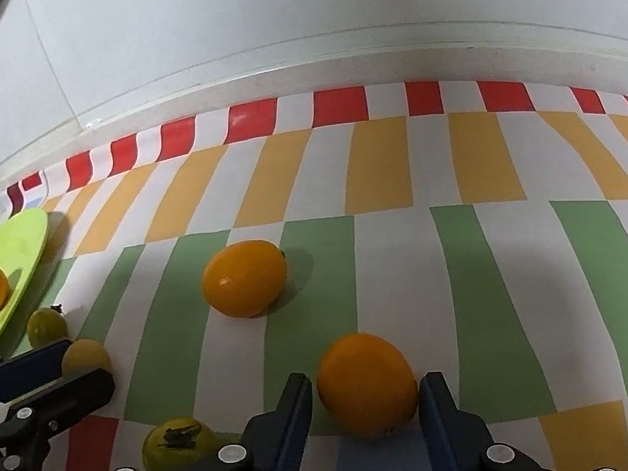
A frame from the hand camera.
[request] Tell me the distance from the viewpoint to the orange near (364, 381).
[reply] ~0.109 m.
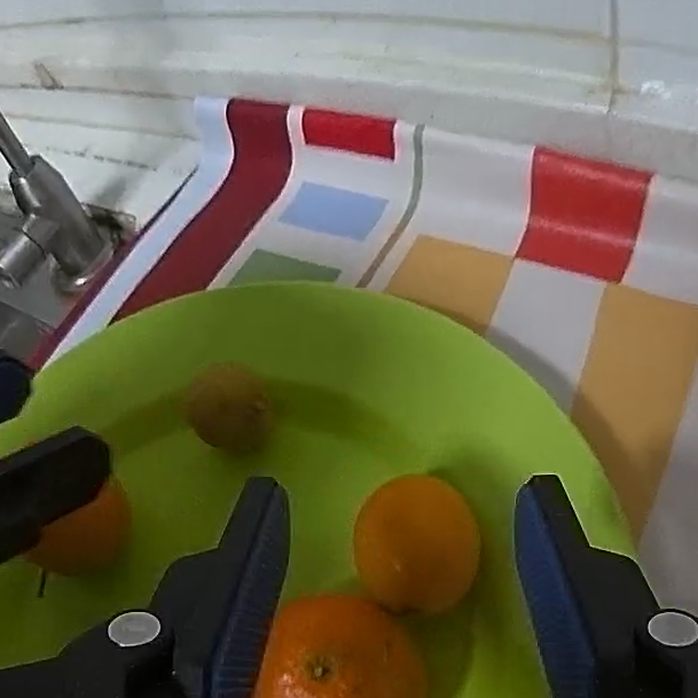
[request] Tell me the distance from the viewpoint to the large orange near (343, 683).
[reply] ~0.131 m.
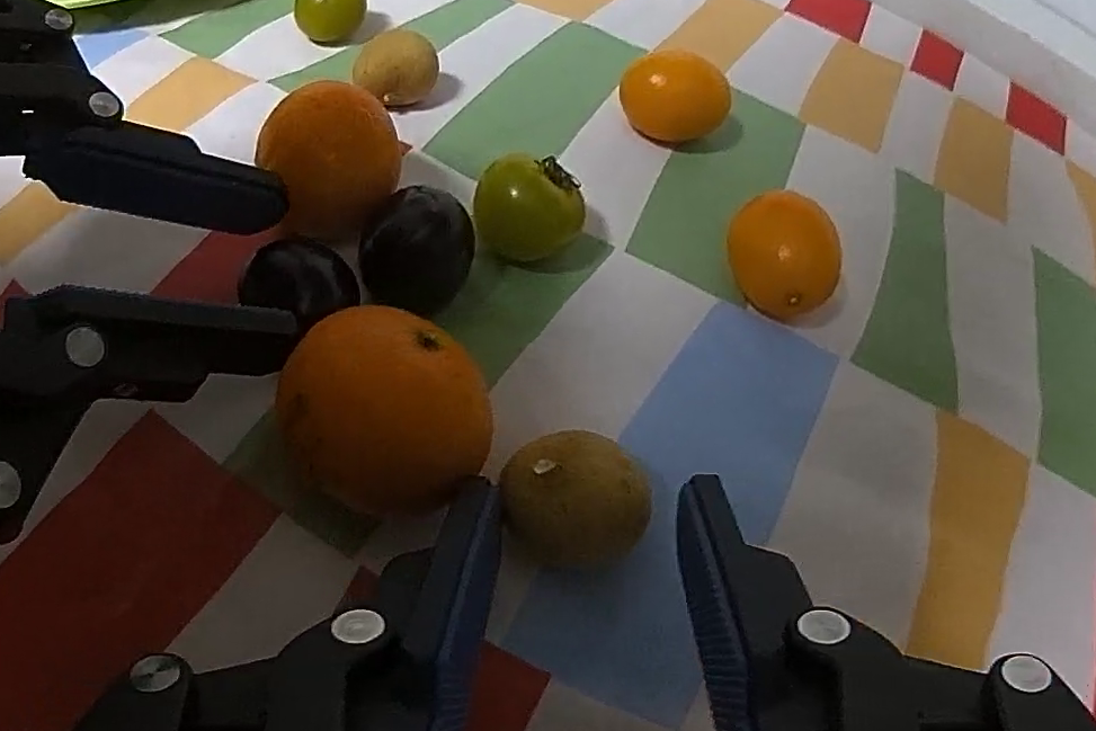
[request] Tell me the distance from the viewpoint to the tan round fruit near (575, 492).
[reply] ~0.116 m.
